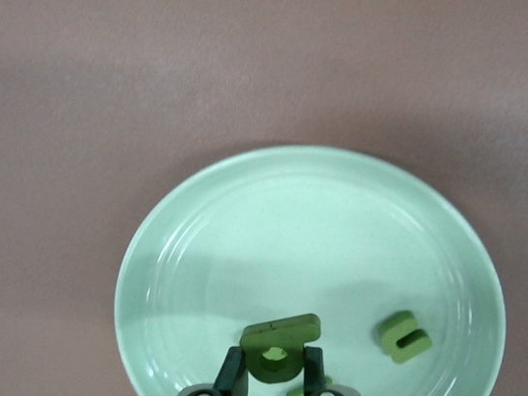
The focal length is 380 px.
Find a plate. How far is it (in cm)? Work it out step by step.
Pixel: (278, 232)
Edge pixels: (121, 267), (501, 299)
Size in pixels = sqrt((501 - 121)**2 + (299 - 267)**2) = 381 px
Physical size ~ 18.5 cm
Distance = focal length * physical size / size in pixels = 380 * 18.5 / 381 = 18.5 cm
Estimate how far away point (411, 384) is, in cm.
22.2
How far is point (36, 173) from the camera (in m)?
0.208
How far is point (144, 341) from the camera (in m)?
0.213
